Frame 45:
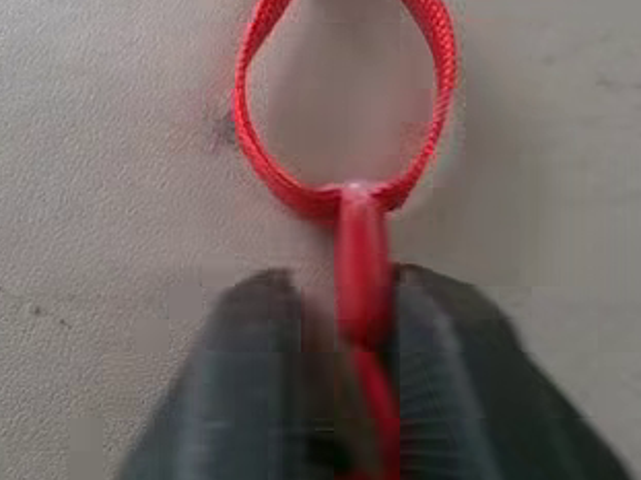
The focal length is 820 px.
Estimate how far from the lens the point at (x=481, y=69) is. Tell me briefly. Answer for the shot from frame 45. The point at (x=481, y=69) sits about 11.6 cm away.
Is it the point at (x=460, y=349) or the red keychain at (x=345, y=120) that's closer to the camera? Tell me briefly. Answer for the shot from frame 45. Closer: the point at (x=460, y=349)
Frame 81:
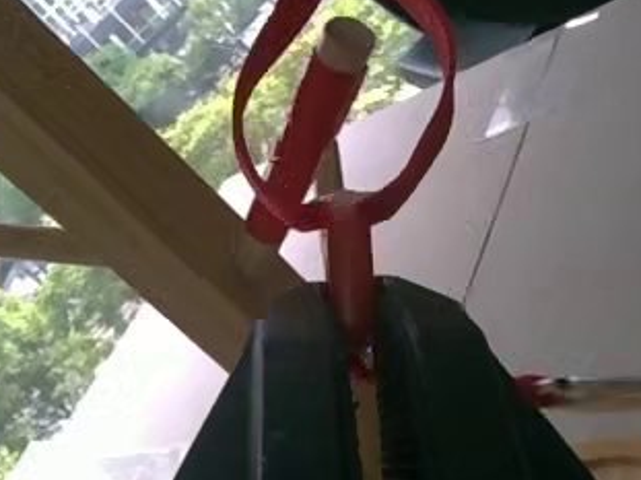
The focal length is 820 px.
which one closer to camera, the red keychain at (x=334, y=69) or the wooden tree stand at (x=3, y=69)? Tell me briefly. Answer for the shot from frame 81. I'd say the red keychain.
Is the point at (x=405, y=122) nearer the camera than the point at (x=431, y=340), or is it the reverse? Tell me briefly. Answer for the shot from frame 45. Pretty sure it's the point at (x=431, y=340).
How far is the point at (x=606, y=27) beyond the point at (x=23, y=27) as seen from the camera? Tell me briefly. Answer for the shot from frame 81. Just about 34.3 cm.
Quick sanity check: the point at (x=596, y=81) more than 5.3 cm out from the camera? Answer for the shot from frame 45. yep
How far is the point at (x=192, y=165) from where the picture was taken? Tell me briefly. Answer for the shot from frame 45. It's about 10.7 cm away.
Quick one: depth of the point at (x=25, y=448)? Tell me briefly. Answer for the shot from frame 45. The camera is 9.4 cm from the point at (x=25, y=448).
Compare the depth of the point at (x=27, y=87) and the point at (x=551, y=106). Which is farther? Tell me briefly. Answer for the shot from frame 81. The point at (x=551, y=106).
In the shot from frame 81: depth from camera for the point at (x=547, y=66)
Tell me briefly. Depth: 51.6 cm.
